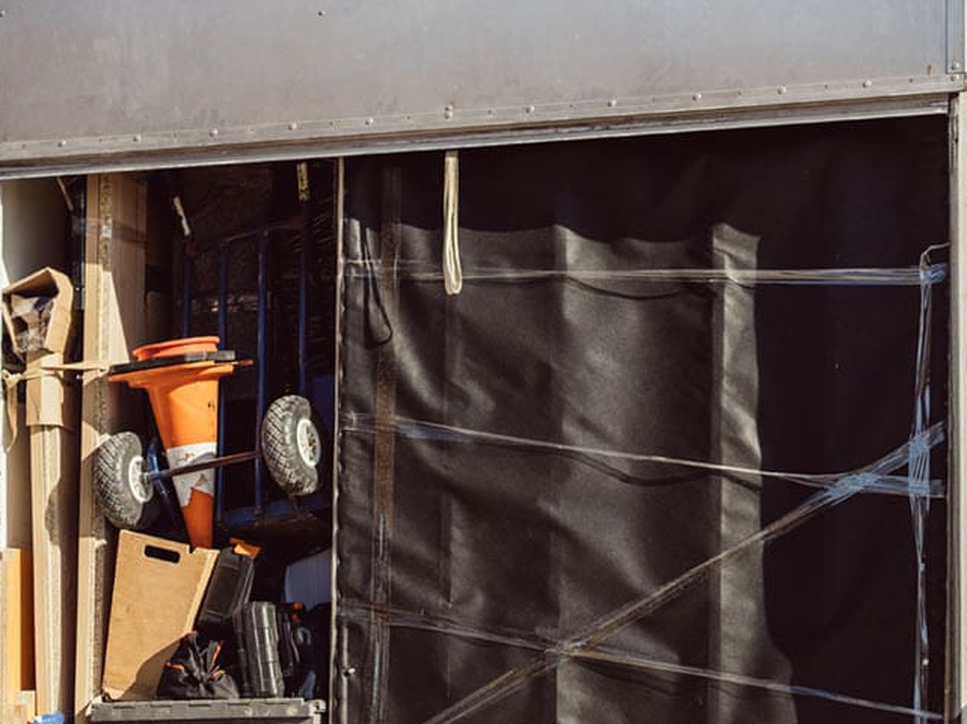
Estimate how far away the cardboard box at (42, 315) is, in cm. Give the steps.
Edges: (38, 269), (38, 360)
True span ≈ 27.0 cm
Span in pixels = 360 − 269 = 91 px
Focal length ≈ 2150 px
Distance = focal length × true span / span in pixels = 2150 × 27.0 / 91 = 637.9 cm
